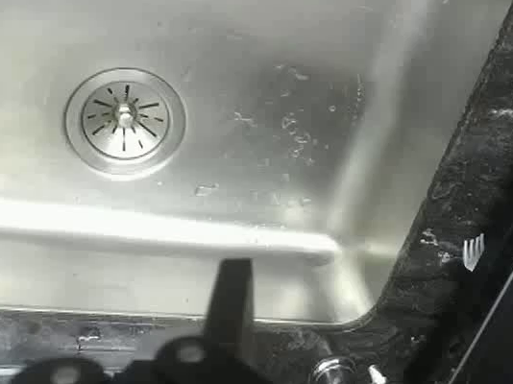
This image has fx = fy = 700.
- Which half of the picture would contain the drain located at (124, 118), right or left, after a flip that keeps the left and right edges where they are? Answer in JSON.
- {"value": "left"}
- To tow the drain toward the nearer side edge of the picture, do you pull it right? Answer in JSON.
- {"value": "no"}
